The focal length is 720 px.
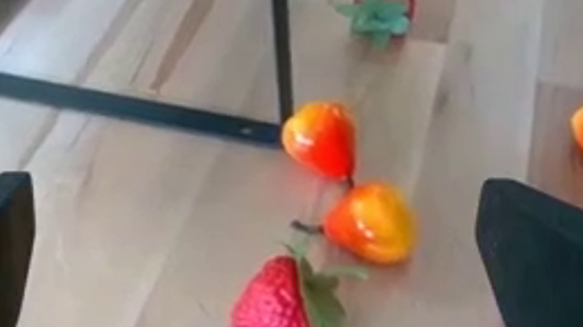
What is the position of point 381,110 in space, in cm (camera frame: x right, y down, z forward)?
(4.2, -2.6, 35.6)

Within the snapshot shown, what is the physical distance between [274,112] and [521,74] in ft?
0.40

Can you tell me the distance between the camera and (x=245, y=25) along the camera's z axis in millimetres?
405

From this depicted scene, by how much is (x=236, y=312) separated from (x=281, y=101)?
99mm

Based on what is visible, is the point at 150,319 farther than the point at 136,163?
No

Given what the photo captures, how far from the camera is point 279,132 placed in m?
0.35

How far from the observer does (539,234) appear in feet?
0.32

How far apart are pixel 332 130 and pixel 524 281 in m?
0.22

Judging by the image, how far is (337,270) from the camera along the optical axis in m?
0.30

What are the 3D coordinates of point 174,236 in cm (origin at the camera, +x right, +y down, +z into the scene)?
(-5.1, 3.1, 31.0)

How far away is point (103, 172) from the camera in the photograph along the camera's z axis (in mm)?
336

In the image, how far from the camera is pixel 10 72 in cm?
38.5

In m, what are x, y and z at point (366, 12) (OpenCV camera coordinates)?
(0.037, -0.078, 0.372)

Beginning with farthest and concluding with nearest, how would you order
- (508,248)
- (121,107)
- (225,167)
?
(121,107)
(225,167)
(508,248)

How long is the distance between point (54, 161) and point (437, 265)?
0.18 meters

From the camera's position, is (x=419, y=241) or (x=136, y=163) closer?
(x=419, y=241)

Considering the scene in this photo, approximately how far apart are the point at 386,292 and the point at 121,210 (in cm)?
11.9

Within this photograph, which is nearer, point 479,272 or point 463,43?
point 479,272

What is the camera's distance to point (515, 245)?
102mm

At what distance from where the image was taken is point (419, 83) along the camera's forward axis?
1.202ft

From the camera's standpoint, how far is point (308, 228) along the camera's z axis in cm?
31.0

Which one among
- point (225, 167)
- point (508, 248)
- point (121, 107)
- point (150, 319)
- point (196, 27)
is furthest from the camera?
point (196, 27)
